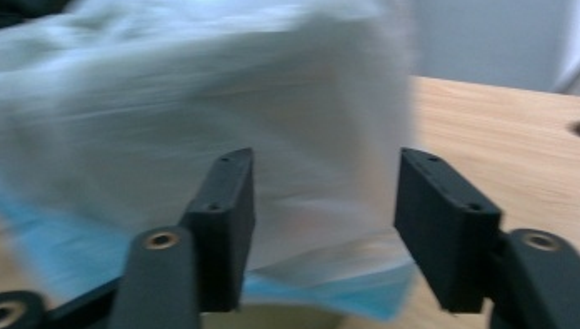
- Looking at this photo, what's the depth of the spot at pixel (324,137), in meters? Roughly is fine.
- 0.12 m
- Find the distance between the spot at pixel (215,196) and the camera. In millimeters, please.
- 77 mm
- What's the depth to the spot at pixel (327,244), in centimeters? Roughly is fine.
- 15 cm
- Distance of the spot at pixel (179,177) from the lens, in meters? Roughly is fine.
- 0.12 m
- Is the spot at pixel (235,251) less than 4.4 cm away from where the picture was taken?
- no
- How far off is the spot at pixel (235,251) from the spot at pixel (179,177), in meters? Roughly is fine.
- 0.05 m
